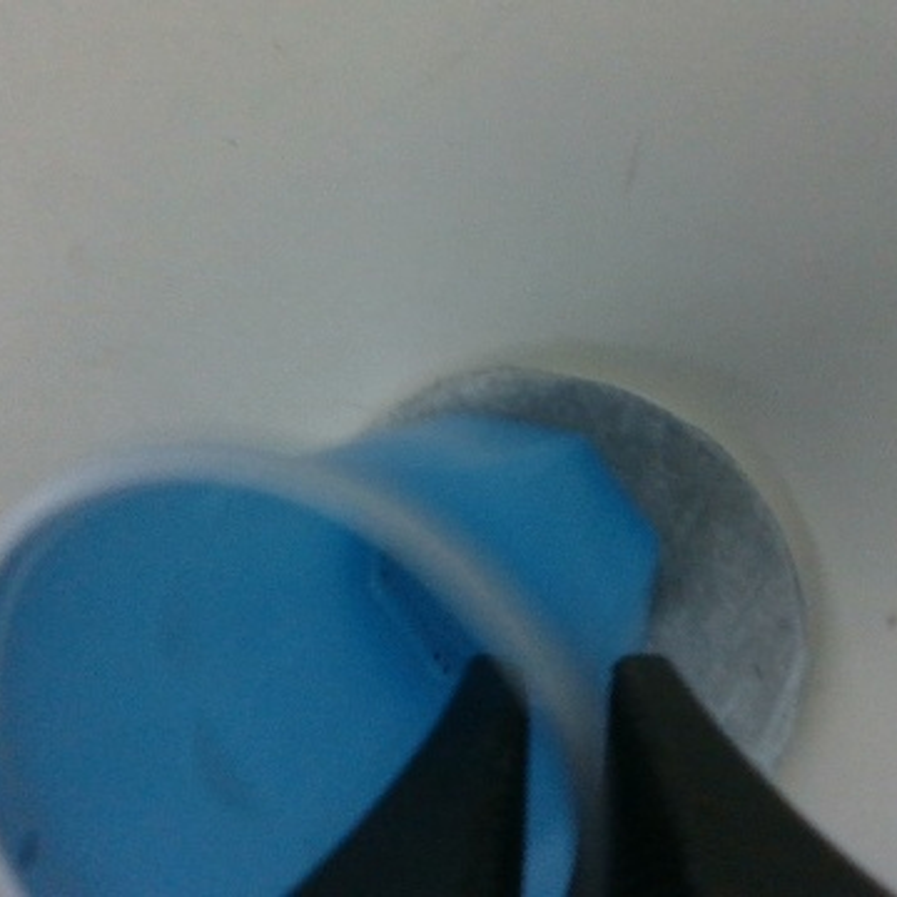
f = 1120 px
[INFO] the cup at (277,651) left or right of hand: left
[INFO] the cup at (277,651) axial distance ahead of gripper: 48 millimeters
